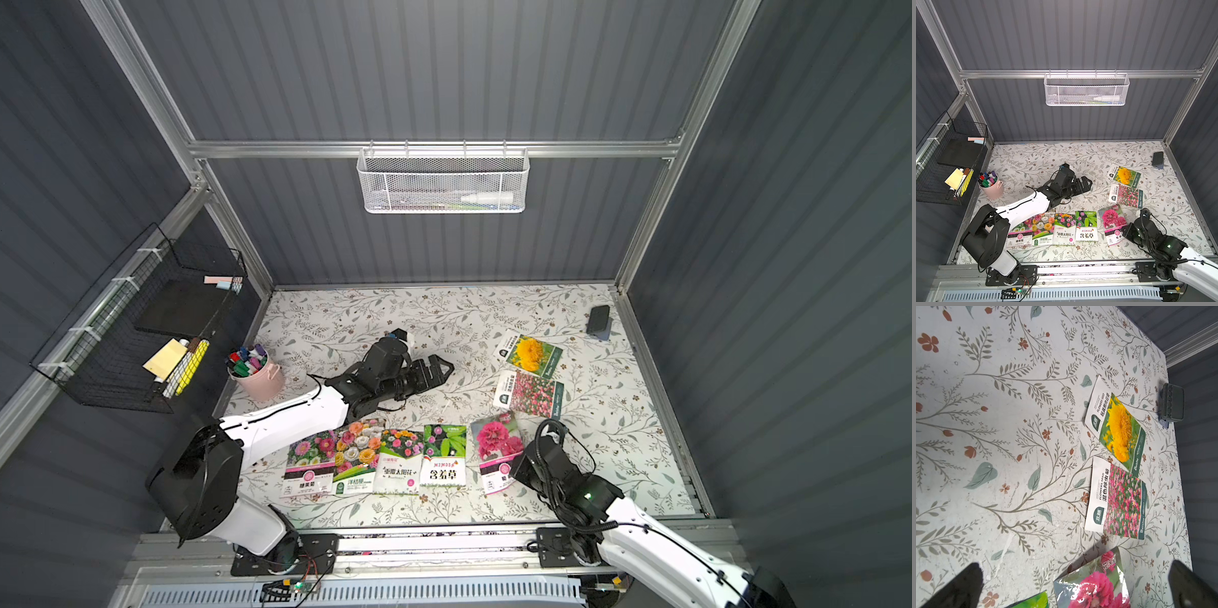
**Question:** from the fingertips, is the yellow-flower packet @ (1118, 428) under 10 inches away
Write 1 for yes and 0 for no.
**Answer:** 0

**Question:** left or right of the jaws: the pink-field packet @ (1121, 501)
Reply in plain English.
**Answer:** Compared with the jaws, the pink-field packet @ (1121, 501) is off to the right.

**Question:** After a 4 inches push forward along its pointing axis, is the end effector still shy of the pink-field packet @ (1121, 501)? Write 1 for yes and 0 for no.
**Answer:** 1

